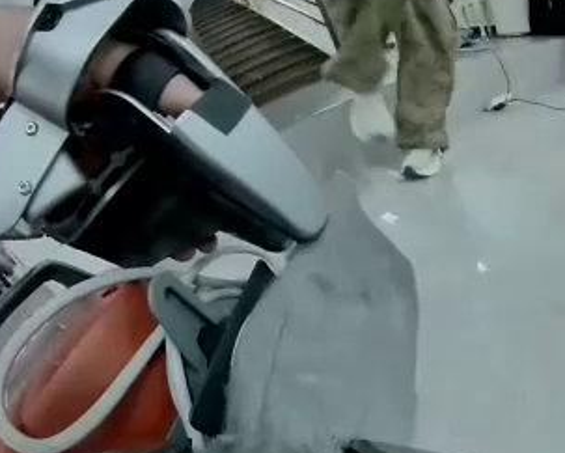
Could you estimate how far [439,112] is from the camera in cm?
90.9

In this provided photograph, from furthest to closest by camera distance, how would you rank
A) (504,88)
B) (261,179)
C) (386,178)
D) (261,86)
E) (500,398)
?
1. (261,86)
2. (504,88)
3. (386,178)
4. (500,398)
5. (261,179)

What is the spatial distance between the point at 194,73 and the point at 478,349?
1.785 ft

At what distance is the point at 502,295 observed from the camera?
18.62 inches

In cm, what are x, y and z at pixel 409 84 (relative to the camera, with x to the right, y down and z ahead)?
(39.9, -47.0, 87.5)

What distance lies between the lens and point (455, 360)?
40.4cm

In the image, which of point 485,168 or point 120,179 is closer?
point 120,179

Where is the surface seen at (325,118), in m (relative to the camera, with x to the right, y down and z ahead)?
(0.175, -0.452, 1.189)

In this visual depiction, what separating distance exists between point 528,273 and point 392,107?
95.6 cm

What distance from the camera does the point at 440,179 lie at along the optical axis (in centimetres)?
93.9

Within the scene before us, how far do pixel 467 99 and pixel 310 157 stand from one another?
2.928ft

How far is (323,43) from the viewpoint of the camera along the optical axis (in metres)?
3.083

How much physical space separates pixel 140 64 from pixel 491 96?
1.806m

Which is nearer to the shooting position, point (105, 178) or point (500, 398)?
point (105, 178)

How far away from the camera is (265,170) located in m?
0.131

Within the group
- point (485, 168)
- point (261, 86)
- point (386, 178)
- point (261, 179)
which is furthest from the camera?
point (261, 86)

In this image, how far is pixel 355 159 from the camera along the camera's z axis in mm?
1268

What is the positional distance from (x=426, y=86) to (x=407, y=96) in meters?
0.067

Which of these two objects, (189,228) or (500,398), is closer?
(189,228)

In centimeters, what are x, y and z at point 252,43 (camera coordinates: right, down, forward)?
(-35.1, -230.4, 343.6)

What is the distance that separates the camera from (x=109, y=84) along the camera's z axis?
113 millimetres

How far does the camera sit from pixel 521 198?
69.4cm

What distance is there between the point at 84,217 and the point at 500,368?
0.565 meters
